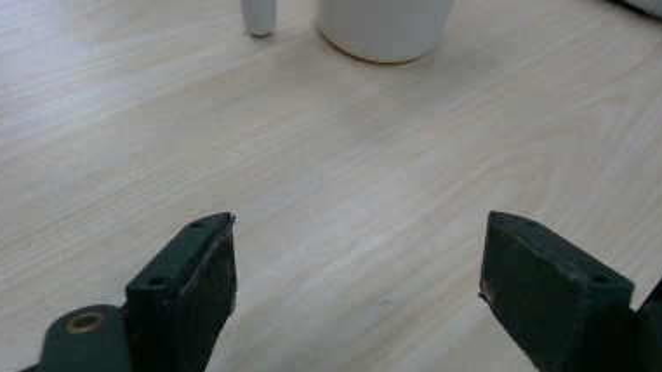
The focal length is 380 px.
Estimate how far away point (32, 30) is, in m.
0.185
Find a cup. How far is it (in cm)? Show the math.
Location: (383, 26)
Endpoints: (322, 32), (442, 32)
Span in pixels = 442 - 322 = 120 px
Real span ≈ 6.2 cm
Distance from the camera = focal length · real span / span in pixels = 380 · 6.2 / 120 = 19.6 cm
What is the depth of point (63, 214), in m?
0.134
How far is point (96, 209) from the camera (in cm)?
13.6
